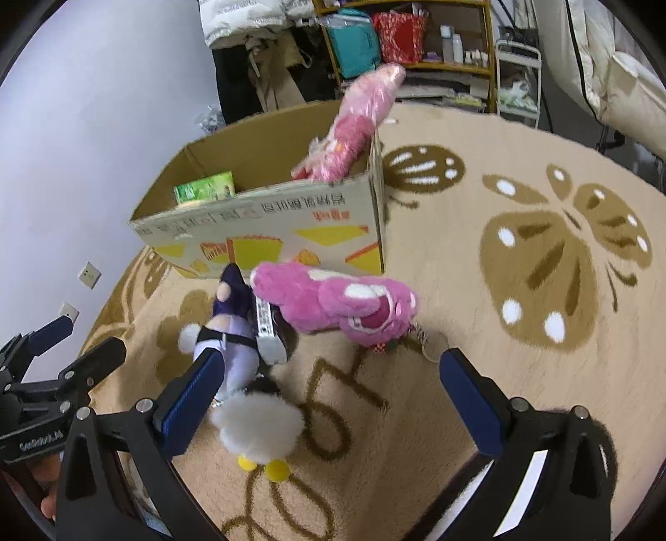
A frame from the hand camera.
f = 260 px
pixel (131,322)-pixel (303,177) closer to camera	Pixel (303,177).
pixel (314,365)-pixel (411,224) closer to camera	Pixel (314,365).
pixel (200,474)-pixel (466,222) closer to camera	Pixel (200,474).
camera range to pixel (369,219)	17.1 cm.
